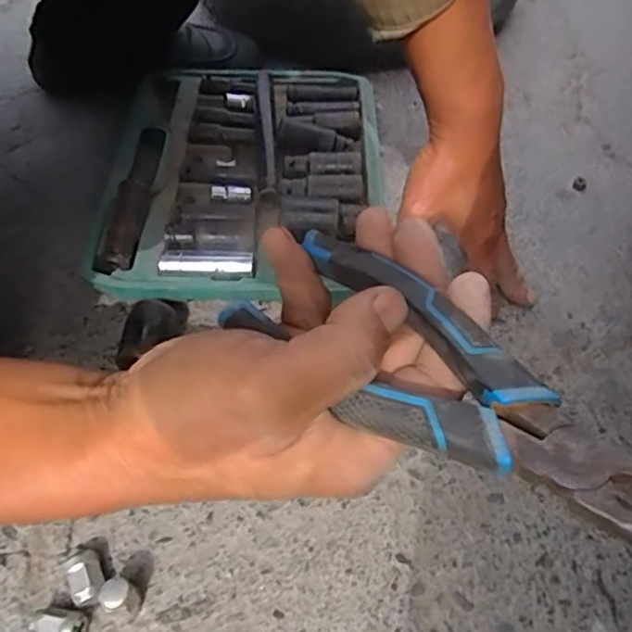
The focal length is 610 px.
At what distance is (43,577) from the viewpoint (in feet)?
1.28

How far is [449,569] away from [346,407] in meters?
0.25

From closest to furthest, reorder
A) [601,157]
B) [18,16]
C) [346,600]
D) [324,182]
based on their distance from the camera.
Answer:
[346,600] → [324,182] → [601,157] → [18,16]

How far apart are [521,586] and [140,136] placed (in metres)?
0.52

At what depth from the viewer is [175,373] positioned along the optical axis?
0.19 metres

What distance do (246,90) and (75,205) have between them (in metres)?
0.22

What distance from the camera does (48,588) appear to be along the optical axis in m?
0.38

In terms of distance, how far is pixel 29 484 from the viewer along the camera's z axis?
0.21 meters

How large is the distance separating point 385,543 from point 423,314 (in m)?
0.25

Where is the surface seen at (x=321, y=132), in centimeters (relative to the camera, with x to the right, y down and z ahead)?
(0.5, -18.5, 61.3)

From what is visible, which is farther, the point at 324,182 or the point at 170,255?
the point at 324,182

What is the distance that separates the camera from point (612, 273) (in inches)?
21.87

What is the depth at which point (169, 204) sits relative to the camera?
55.7 centimetres

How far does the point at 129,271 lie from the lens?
0.51m

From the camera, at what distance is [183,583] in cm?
39.0

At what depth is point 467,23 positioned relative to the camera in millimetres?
377

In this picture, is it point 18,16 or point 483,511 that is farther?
point 18,16

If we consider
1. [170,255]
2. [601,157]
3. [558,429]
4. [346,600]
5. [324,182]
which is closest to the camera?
[558,429]

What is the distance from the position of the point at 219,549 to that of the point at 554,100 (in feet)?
2.11

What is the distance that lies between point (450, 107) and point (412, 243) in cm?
21.2

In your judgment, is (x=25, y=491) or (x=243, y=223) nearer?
(x=25, y=491)

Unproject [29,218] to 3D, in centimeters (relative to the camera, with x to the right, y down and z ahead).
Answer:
(-27.3, -9.3, 57.9)

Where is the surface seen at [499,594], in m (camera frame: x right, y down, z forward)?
(0.117, 0.178, 0.389)
